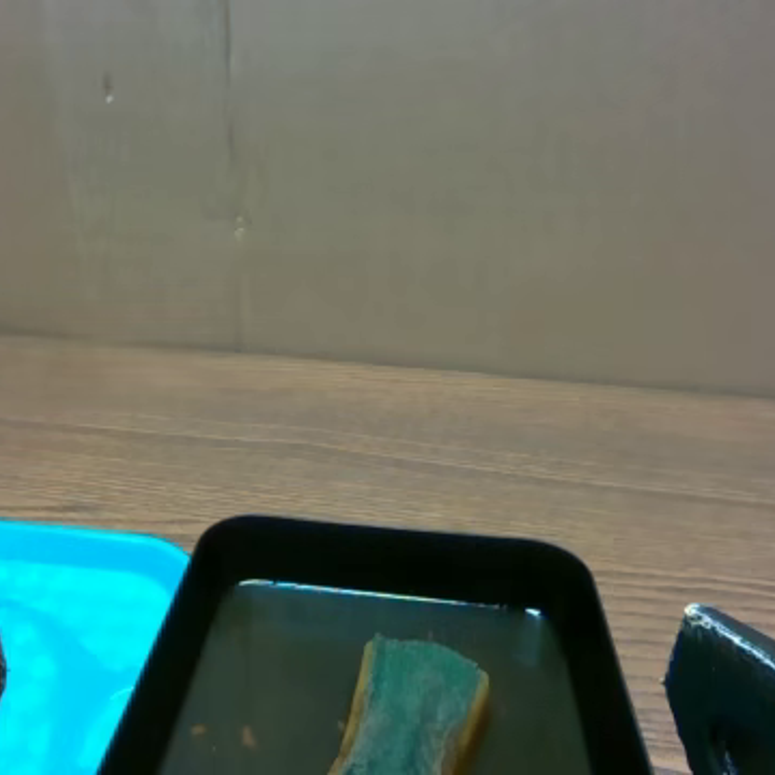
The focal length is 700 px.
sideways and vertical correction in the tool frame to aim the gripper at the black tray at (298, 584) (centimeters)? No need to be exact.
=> The in-plane displacement from the gripper axis to the black tray at (298, 584) amounts to 2 centimeters left and 18 centimeters down.
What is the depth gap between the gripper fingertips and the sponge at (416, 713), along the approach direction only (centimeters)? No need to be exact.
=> Approx. 11 centimeters.
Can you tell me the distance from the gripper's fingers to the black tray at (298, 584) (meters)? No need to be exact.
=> The fingertips are 0.28 meters from the black tray at (298, 584).
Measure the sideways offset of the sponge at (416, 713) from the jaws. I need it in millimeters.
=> Just about 31 millimeters right.
